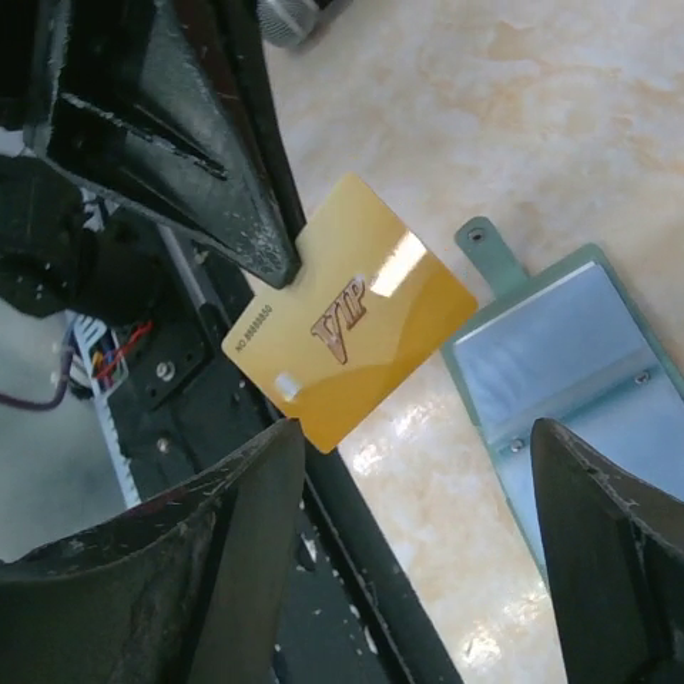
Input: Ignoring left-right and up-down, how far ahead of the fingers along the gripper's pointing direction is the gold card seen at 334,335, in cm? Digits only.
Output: 4.6
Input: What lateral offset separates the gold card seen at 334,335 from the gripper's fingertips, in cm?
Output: 2.7 left
